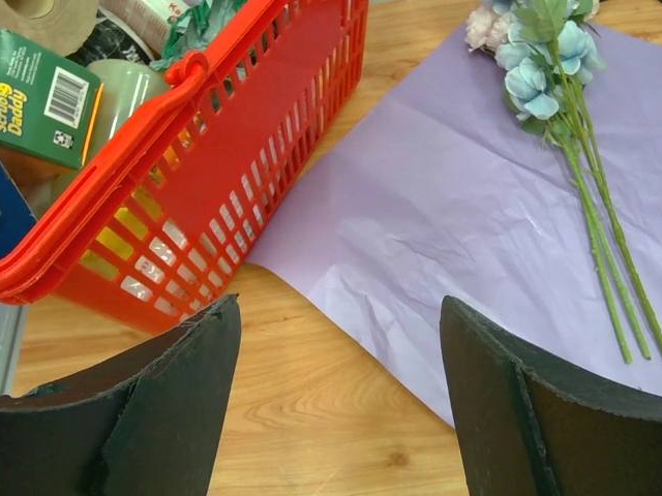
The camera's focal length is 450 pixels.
Along the gripper's pointing direction, how far is the fingertip plane from the flowers near (533, 88)? Give it in cm. Round it.

Approx. 34 centimetres

How far left/right must the TCP travel to sit in line with the flowers near (533, 88)? Give it in cm. Round it.

20 centimetres right

